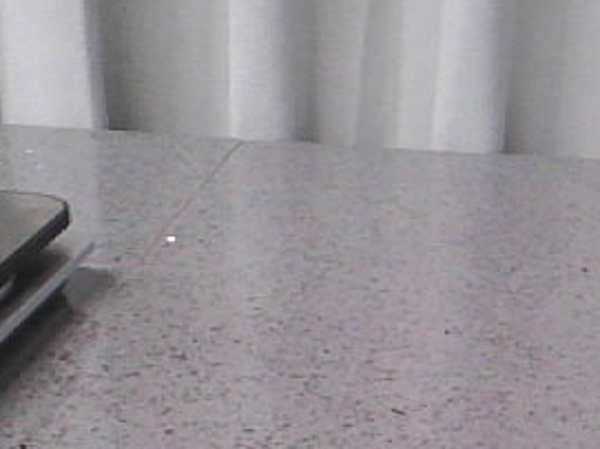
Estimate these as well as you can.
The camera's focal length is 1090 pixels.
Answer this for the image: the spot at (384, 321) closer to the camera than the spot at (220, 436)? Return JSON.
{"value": false}
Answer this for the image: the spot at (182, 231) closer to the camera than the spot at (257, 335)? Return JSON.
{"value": false}
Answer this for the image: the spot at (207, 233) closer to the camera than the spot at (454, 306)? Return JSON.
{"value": false}
